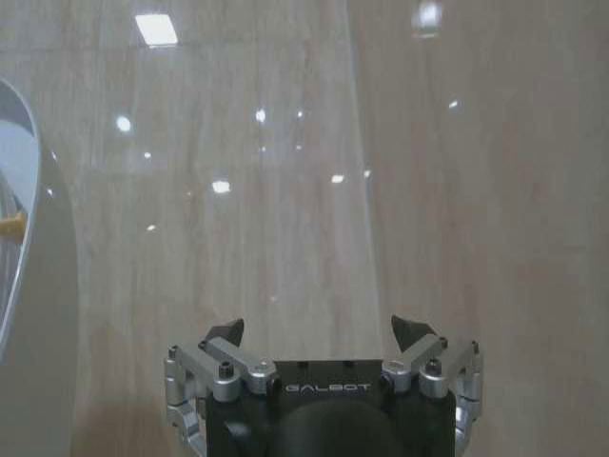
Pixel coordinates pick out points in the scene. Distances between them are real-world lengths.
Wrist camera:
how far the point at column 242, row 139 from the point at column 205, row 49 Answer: 161 millimetres
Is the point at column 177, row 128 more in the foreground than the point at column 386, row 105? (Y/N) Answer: N
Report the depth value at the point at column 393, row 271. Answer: 443 millimetres
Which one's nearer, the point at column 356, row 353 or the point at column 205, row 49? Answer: The point at column 356, row 353
